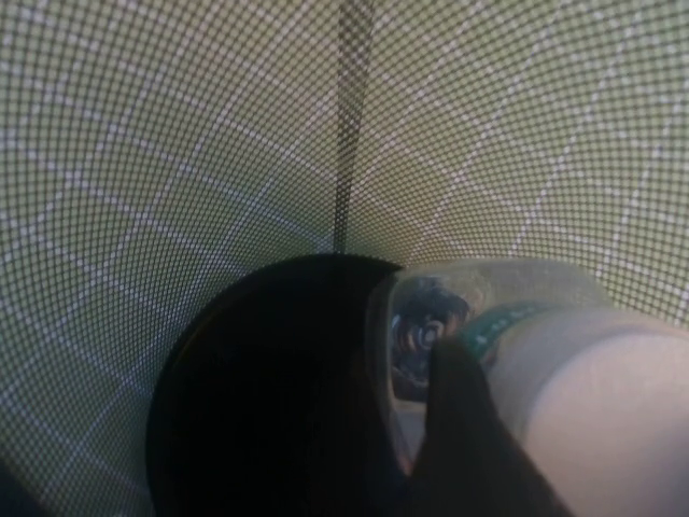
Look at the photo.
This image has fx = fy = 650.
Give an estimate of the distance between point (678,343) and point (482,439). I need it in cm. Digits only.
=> 4.8
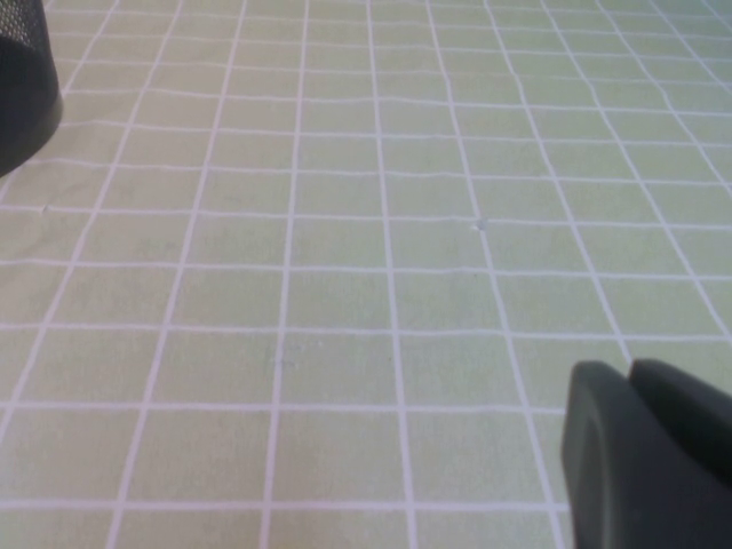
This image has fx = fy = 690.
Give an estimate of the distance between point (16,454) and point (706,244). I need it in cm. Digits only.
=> 33.5
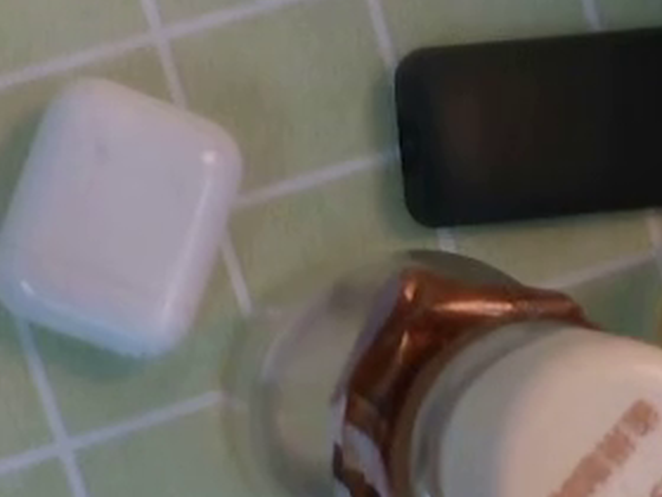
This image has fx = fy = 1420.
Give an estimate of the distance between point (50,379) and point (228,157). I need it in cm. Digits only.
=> 6.3
